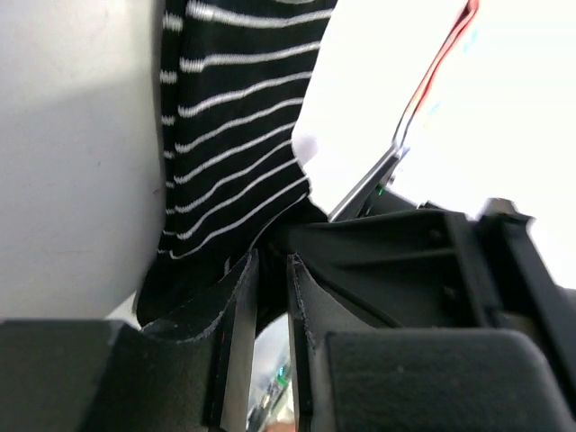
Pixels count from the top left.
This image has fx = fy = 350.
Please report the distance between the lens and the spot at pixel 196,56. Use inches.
I'd say 3.6 inches.

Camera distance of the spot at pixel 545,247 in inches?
That's 25.9 inches.

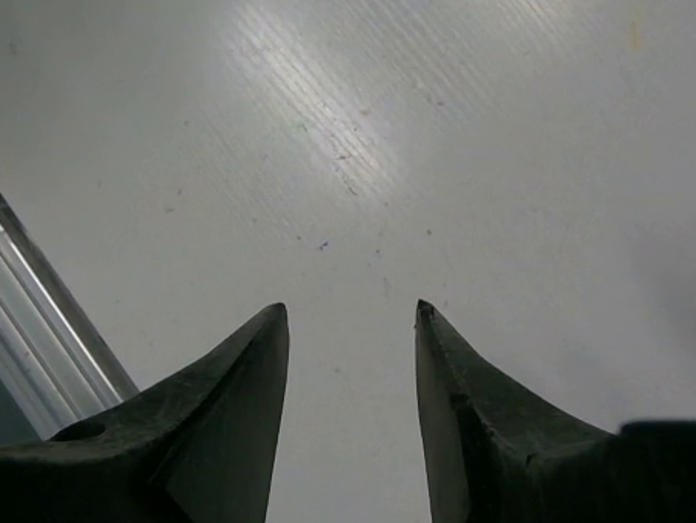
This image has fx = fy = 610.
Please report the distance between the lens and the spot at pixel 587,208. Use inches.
I'd say 11.4 inches.

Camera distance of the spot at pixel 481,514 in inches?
That's 2.4 inches.

